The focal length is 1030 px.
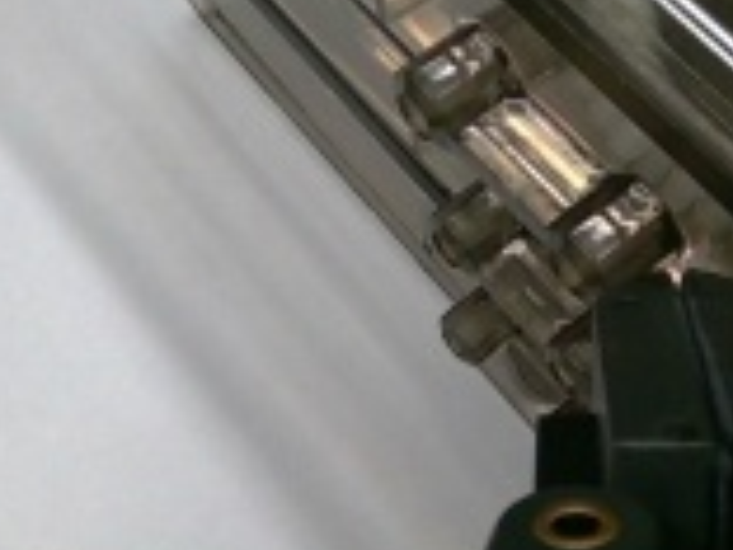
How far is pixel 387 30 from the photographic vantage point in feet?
0.487

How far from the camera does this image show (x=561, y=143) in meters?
0.105

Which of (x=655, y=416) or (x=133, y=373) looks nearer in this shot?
(x=655, y=416)

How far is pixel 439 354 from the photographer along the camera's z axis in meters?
0.193

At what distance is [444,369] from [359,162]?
0.042 m

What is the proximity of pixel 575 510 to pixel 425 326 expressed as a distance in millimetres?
126

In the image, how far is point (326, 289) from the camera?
20.3 cm

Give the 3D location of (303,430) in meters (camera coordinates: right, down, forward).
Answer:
(-0.010, 0.028, 0.191)

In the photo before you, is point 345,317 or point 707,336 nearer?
point 707,336

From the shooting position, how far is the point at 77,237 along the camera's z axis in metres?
0.215

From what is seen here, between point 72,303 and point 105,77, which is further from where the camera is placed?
point 105,77

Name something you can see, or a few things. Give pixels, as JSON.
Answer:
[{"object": "clear knobs", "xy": [538, 190]}]

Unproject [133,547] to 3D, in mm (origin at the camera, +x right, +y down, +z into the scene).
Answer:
(-38, 47, 187)

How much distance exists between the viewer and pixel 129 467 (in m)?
0.193

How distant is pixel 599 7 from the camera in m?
0.098

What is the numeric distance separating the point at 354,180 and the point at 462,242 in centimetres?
7.4

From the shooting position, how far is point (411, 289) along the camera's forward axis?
0.657ft

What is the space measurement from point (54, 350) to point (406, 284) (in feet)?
0.215
